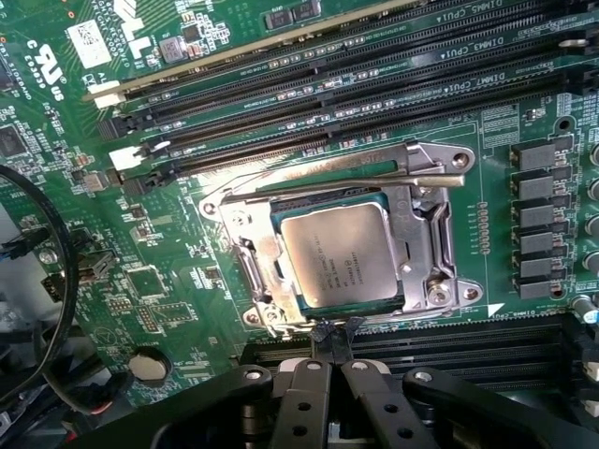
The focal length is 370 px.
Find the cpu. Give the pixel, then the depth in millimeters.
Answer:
[342,256], 139 millimeters

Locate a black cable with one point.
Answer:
[69,281]

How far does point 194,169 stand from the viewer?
137 mm

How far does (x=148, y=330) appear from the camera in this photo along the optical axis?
185 millimetres

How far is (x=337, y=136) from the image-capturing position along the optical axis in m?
0.12

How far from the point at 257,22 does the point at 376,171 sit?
0.203 ft

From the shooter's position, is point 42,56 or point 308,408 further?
point 42,56

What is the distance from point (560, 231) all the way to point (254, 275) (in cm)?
11.5

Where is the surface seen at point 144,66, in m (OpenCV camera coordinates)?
(-0.053, -0.056, 0.126)

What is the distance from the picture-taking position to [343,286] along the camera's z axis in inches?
5.71

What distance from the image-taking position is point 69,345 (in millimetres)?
228

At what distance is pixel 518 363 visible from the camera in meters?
0.16

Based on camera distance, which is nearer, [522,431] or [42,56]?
[522,431]

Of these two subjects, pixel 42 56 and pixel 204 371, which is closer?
pixel 42 56

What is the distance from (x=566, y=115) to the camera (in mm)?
114

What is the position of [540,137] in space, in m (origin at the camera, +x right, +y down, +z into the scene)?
(0.078, -0.030, 0.118)

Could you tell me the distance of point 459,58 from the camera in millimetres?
110

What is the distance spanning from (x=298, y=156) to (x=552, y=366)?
13.6 centimetres

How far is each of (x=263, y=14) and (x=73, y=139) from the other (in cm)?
8.9
